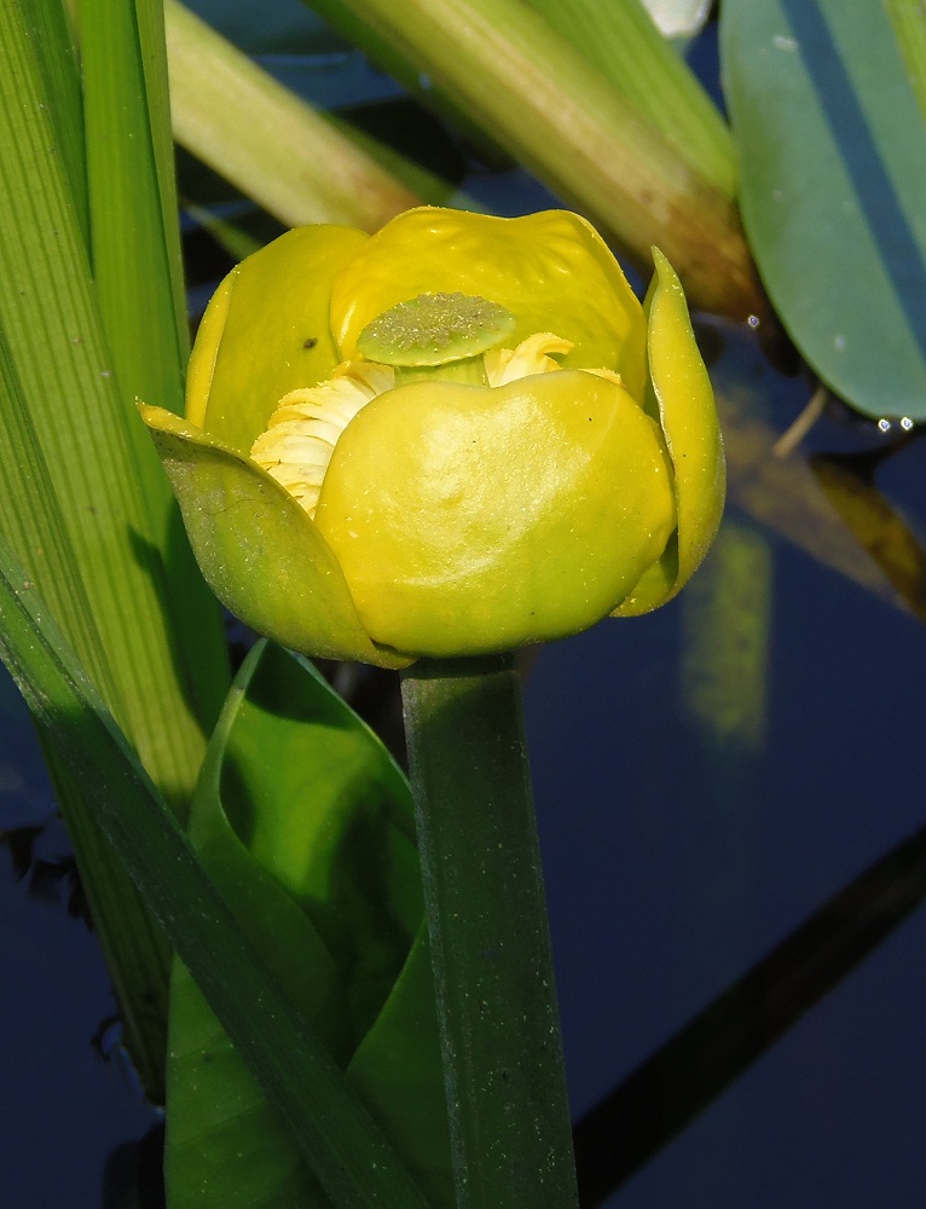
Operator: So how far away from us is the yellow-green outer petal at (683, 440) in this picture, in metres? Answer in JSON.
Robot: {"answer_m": 0.152}
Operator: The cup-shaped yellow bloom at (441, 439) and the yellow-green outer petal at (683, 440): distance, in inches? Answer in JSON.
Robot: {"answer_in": 0.8}
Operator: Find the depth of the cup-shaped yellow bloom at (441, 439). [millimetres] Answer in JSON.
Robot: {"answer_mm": 145}
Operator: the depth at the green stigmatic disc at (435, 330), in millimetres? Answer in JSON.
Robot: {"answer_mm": 151}
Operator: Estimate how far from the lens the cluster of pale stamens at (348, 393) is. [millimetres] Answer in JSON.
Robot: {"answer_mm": 160}
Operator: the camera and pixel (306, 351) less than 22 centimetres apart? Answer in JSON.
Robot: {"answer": true}
